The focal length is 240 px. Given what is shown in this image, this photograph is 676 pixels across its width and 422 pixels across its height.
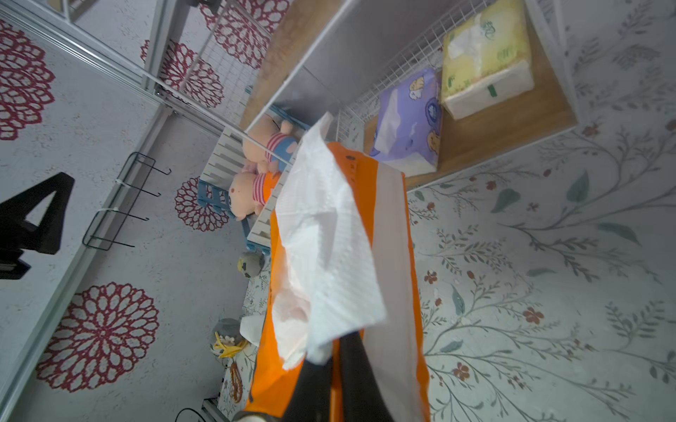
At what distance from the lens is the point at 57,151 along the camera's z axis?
1.844 ft

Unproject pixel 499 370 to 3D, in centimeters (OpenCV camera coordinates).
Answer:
(15.8, 14.7, 22.7)

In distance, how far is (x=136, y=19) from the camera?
0.549 meters

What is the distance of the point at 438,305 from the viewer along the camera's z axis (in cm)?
29.0

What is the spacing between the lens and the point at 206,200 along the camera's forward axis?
60.5cm

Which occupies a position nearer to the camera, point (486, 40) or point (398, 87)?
point (486, 40)

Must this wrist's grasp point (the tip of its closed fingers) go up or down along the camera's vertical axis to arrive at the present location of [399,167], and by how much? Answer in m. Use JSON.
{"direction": "up", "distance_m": 0.107}

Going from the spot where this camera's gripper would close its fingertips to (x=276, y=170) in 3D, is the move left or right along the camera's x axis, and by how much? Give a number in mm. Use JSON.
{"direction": "left", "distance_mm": 142}

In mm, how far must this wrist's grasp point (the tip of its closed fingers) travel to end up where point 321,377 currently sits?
29

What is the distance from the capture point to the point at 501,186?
0.287 metres

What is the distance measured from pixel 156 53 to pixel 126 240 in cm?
45.0

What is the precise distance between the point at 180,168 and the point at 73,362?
0.489 metres

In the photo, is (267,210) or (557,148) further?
(267,210)

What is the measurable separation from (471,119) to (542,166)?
107 millimetres

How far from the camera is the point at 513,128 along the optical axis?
288mm

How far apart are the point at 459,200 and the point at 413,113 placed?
0.132 metres

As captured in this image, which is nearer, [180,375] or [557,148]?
[557,148]

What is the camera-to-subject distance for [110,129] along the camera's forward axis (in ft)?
2.093

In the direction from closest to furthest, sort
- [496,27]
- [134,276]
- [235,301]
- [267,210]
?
[496,27] → [267,210] → [134,276] → [235,301]

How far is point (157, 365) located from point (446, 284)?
2.396 feet

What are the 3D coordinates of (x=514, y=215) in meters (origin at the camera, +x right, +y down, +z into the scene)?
(0.202, 0.009, 0.266)

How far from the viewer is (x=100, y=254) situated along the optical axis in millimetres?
573

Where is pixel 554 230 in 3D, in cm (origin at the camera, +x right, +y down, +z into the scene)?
(21.9, 2.2, 23.6)

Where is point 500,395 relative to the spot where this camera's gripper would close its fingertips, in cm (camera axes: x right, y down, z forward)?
(15.4, 11.4, 12.5)

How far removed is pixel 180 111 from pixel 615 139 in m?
0.952

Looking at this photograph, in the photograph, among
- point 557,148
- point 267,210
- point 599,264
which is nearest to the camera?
point 599,264

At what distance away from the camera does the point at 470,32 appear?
0.987 feet
